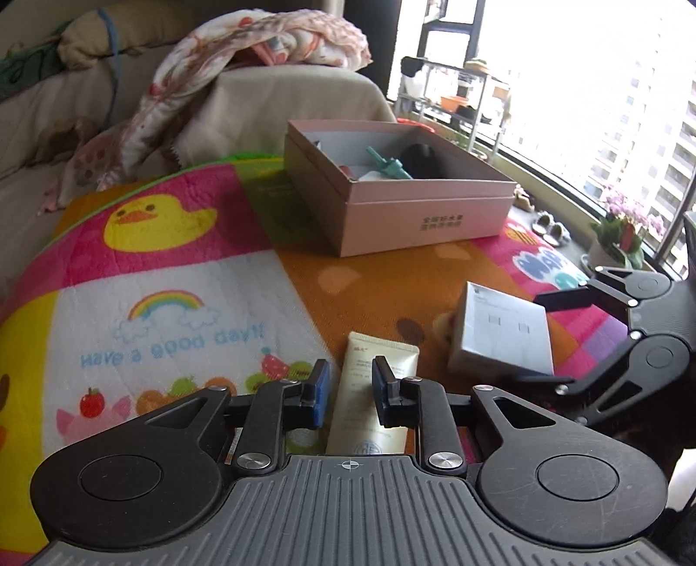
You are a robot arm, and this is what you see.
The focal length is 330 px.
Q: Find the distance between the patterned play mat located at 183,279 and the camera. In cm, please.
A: Somewhere near 22.9 cm.
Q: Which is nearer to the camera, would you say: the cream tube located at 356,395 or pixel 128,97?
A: The cream tube located at 356,395.
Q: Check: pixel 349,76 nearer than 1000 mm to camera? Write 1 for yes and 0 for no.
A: 1
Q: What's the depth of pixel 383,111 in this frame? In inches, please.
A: Roughly 18.7 in.
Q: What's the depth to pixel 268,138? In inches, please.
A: 17.3 in, roughly.
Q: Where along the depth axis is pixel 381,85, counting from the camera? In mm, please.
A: The camera is 995 mm from pixel 381,85.
